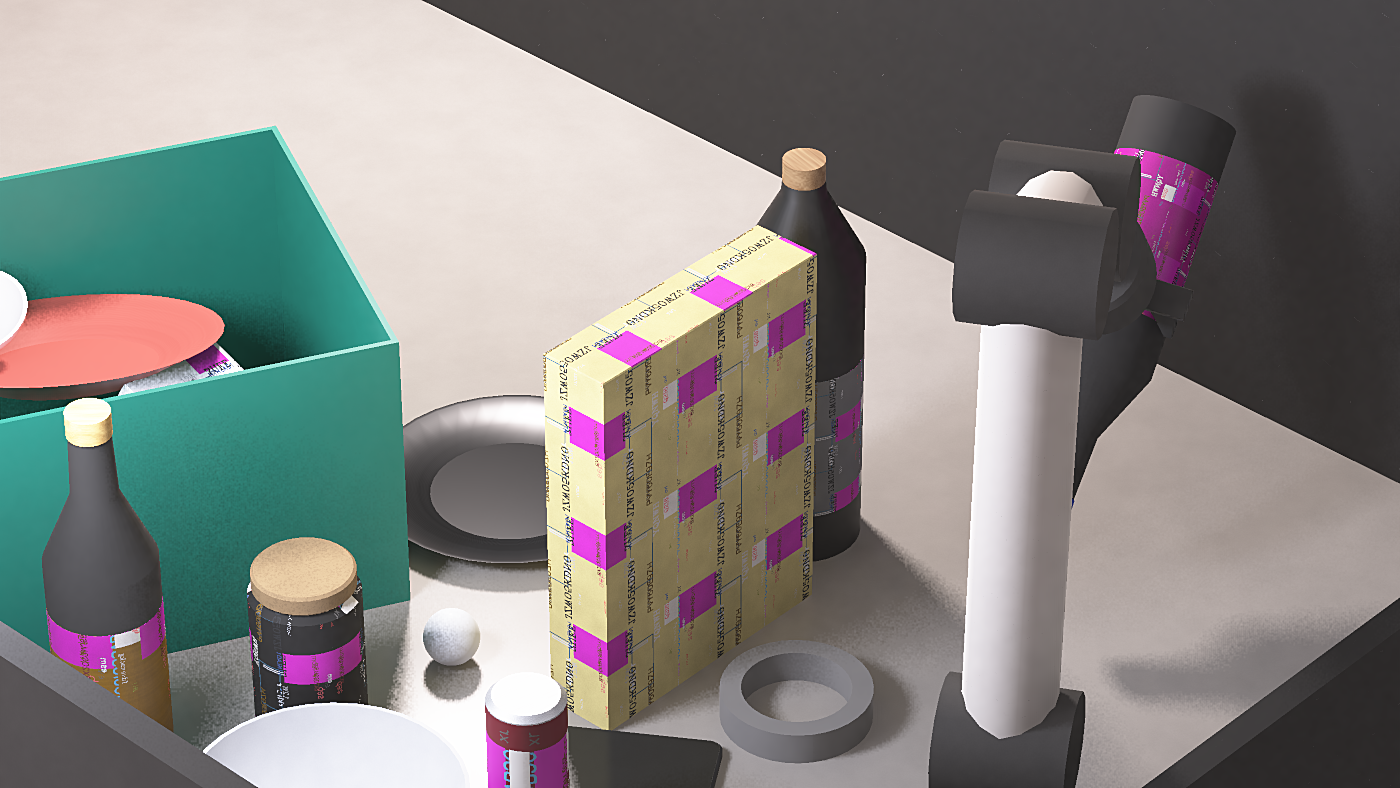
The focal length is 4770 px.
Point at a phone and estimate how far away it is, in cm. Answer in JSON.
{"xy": [640, 760], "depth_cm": 320.9}
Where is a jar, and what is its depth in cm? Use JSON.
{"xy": [306, 626], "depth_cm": 315.8}
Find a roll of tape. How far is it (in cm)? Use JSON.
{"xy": [796, 735], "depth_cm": 320.5}
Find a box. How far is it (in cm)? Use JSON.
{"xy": [680, 474], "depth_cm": 318.9}
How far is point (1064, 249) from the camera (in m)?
2.849
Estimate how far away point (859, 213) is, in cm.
377.9
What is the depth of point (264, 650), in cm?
318.2
